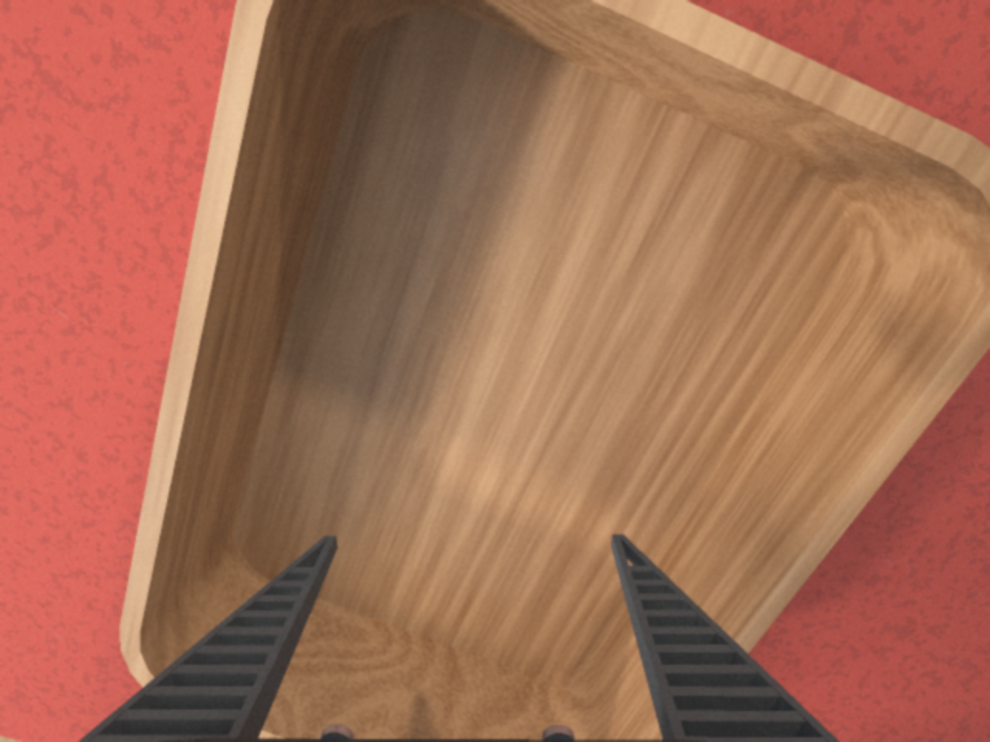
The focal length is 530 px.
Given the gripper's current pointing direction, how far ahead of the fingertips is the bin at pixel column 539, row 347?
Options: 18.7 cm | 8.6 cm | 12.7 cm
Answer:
8.6 cm
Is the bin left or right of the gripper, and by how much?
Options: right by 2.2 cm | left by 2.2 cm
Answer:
right by 2.2 cm
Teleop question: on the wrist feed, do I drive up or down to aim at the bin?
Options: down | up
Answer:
up
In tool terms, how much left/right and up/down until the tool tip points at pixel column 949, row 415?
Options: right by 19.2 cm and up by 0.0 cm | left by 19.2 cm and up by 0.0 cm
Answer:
right by 19.2 cm and up by 0.0 cm
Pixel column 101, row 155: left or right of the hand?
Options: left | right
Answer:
left
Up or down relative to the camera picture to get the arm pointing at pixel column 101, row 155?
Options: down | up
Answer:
up
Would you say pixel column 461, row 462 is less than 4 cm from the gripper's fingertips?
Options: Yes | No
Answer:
No
